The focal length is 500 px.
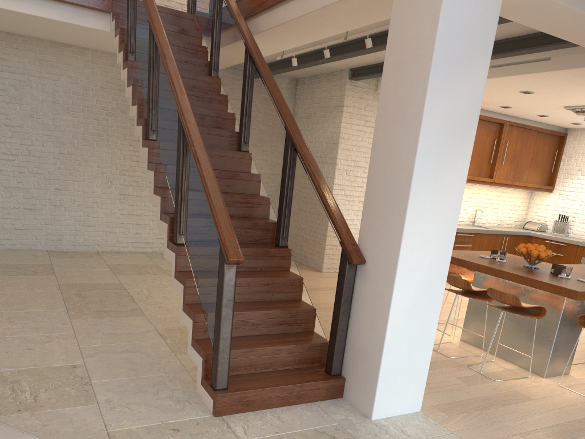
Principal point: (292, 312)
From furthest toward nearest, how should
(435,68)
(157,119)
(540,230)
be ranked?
(540,230) > (157,119) > (435,68)

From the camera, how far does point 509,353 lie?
4.85 metres

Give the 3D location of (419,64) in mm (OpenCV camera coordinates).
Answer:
(731, -1422, 2863)

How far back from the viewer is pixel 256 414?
3300mm

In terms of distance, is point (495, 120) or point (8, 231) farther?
point (495, 120)

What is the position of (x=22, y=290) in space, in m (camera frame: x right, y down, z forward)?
(-2.93, -0.24, 5.40)

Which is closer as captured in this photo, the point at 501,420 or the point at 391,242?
the point at 391,242

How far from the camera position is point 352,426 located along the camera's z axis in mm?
3285

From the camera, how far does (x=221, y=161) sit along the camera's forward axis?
476 centimetres

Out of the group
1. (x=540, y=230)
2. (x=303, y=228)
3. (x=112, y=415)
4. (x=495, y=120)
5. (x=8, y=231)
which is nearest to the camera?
(x=112, y=415)

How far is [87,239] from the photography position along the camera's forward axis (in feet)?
25.2

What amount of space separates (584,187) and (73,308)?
8705mm

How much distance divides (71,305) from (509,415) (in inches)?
165

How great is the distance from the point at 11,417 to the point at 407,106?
2988 millimetres

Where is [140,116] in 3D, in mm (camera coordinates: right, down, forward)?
(-1452, -1871, 4768)

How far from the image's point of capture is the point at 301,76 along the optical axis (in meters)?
8.31

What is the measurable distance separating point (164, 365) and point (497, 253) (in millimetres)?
3387

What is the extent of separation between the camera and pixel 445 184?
3087 mm

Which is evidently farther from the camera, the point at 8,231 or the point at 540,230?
the point at 540,230

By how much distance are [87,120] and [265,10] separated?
11.5ft

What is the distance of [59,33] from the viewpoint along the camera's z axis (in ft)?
20.3

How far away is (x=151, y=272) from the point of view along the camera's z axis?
684cm

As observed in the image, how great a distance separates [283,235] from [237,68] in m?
1.98
